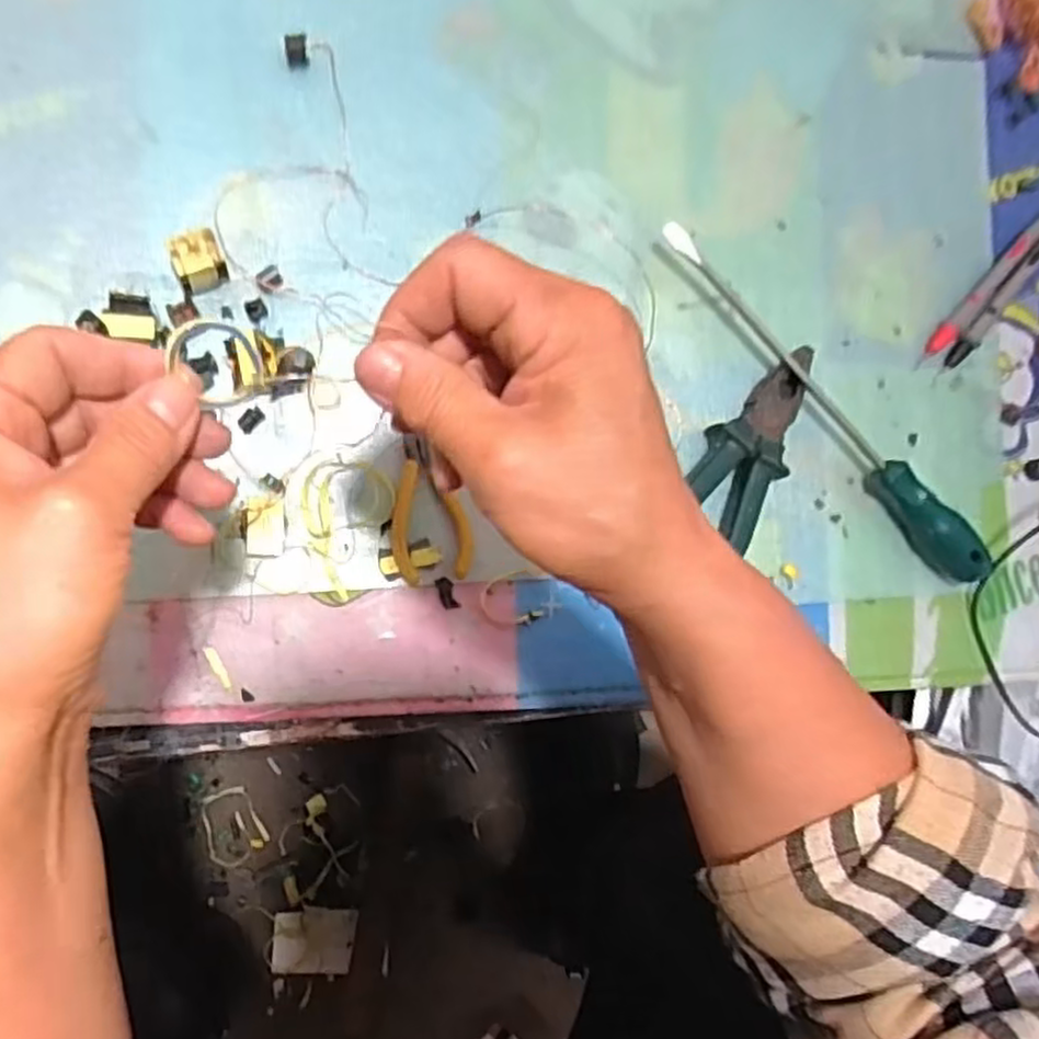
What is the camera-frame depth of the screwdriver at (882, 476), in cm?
49.1
